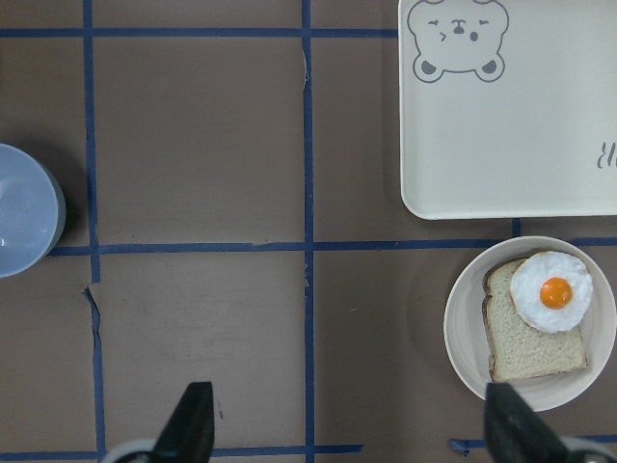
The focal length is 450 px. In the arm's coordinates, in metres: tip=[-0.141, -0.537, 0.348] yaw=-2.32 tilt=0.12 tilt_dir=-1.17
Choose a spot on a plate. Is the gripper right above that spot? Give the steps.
Plate: at (545, 393)
Going straight down, the gripper lands at: (310, 282)
Offset right in the picture: about 0.264 m
Offset up in the picture: about -0.133 m
Picture right, in the arm's axes = (cos(yaw), sin(yaw)) = (cos(-2.32), sin(-2.32)) = (-0.681, -0.732)
Picture up, in the arm's axes = (-sin(yaw), cos(yaw)) = (0.732, -0.681)
Move = offset right * picture right + offset up * picture up = 0.264 * (-0.681, -0.732) + (-0.133) * (0.732, -0.681) = (-0.277, -0.103) m
Target = tip + move = (-0.141, -0.537) + (-0.277, -0.103) = (-0.418, -0.640) m
Length of the move = sqrt((-0.277)^2 + (-0.103)^2) = 0.296 m
Lined up (within 0.02 m)? 0.296 >= 0.02, so no
